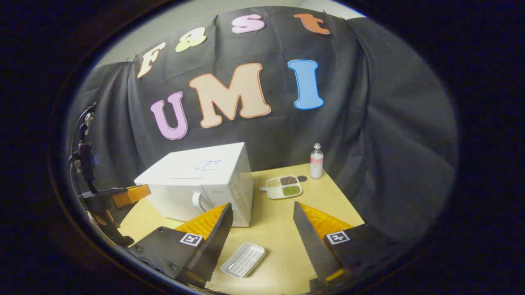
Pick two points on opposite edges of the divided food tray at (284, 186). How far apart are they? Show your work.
Real size ≈ 16.5 cm
Edges: (264, 190), (300, 184)
Apparent size = sqrt((300 - 264)^2 + (190 - 184)^2) = 36 px
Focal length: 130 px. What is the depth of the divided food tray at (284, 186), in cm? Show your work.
Distance = focal length * real size / apparent size = 130 * 16.5 / 36 = 59.6 cm
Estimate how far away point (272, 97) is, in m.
0.57
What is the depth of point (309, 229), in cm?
8.6
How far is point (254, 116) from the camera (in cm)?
61.0
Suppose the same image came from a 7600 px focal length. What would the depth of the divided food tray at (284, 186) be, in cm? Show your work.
Distance = focal length * real size / apparent size = 7600 * 16.5 / 36 = 3483.3 cm
